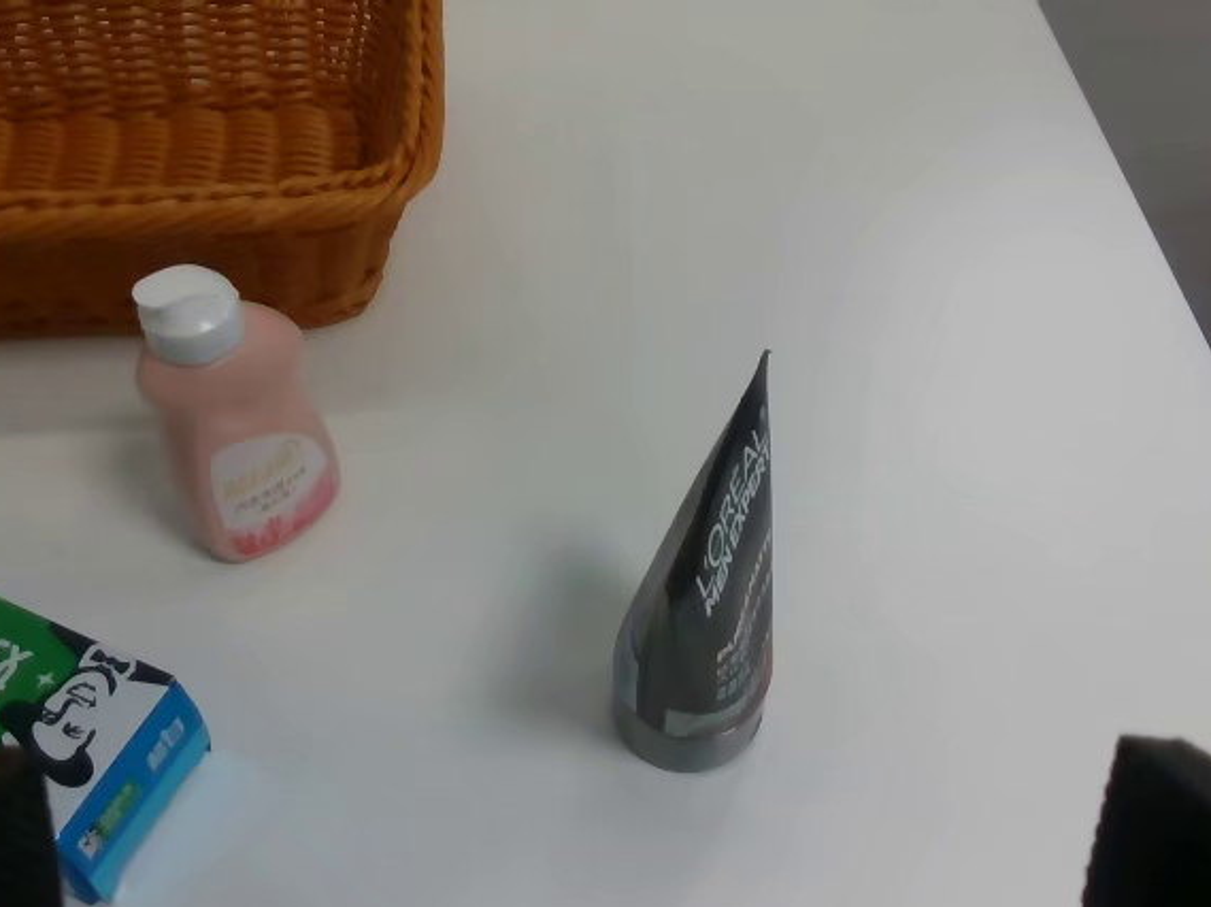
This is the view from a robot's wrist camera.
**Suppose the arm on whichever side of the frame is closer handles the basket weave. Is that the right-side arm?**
no

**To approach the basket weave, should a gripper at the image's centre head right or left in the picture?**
left

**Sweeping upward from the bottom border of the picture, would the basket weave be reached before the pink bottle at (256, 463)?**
no

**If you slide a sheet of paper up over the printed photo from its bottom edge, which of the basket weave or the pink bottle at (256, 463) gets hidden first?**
the pink bottle

